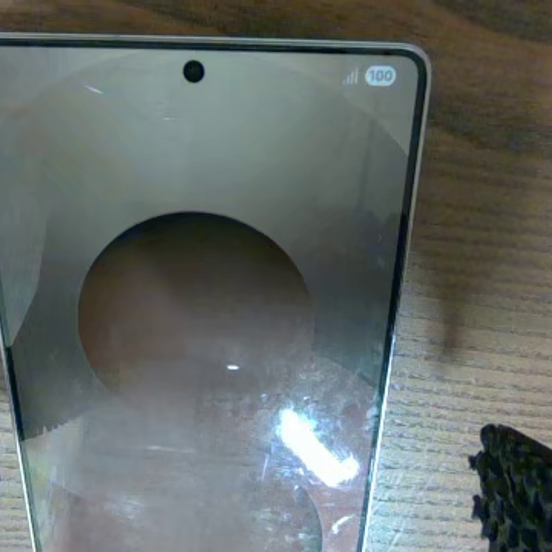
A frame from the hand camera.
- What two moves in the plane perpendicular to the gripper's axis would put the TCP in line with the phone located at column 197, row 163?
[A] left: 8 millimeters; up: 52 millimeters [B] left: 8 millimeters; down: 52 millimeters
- [A]
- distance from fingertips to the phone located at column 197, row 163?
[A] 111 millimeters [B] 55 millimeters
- [B]
